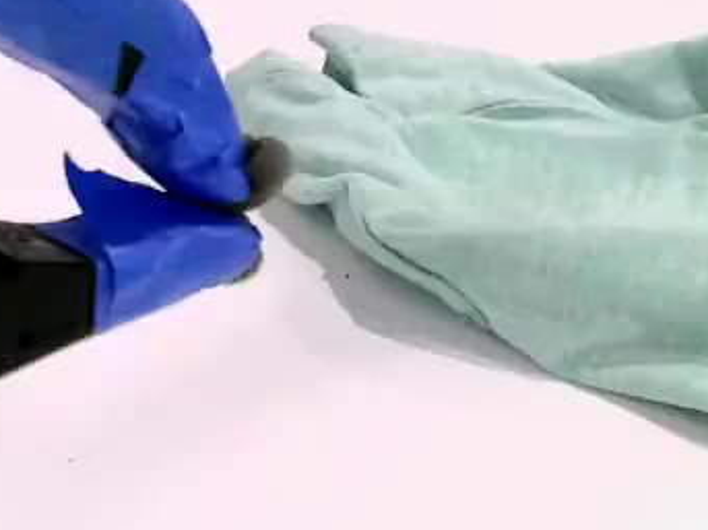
### From where the camera stands, is the spot at <341, 295> or the spot at <116, 465> closer?
Looks like the spot at <116, 465>.

### From where the camera stands, is the spot at <69, 392> or the spot at <676, 351> closer?
Looks like the spot at <676, 351>.

### From where the camera stands, is the spot at <645, 473> or the spot at <73, 382> closer?
Looks like the spot at <645, 473>.

